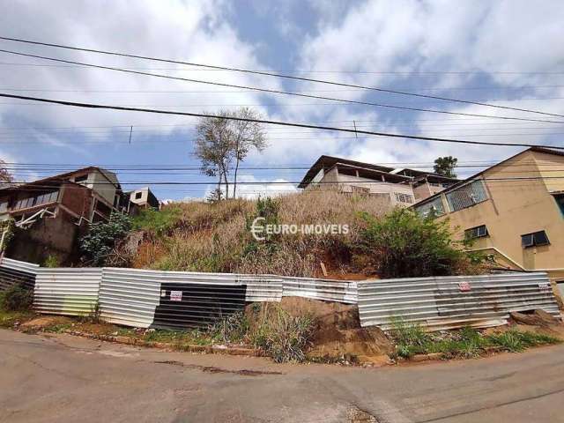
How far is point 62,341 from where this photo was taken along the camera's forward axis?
6.56 metres

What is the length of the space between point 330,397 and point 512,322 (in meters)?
6.62

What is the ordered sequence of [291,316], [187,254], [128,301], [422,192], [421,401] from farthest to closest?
[422,192]
[187,254]
[128,301]
[291,316]
[421,401]

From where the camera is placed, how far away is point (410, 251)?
7.85 m

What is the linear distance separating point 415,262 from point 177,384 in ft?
22.0

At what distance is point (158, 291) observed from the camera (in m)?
7.35

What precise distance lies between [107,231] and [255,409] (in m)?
13.5

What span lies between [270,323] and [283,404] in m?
2.60

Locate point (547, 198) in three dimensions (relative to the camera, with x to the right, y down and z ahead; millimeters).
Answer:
(12456, -599, 12859)

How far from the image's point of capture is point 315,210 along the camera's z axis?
439 inches

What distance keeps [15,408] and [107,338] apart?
3431 millimetres

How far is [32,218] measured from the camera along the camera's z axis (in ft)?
41.1

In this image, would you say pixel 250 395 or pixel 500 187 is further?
pixel 500 187

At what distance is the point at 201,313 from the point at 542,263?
1545cm

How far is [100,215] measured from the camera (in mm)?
20594

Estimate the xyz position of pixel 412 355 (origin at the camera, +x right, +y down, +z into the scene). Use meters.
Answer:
(2.66, 2.93, 5.58)

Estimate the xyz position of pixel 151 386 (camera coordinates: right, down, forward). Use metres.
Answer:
(-2.00, 2.67, 4.18)

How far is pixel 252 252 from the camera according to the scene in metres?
8.88

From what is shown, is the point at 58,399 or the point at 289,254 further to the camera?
the point at 289,254

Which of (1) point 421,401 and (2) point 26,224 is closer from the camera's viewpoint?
(1) point 421,401

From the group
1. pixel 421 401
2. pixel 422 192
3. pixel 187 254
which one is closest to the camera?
pixel 421 401

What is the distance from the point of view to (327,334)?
236 inches

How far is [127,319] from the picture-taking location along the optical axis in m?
7.51
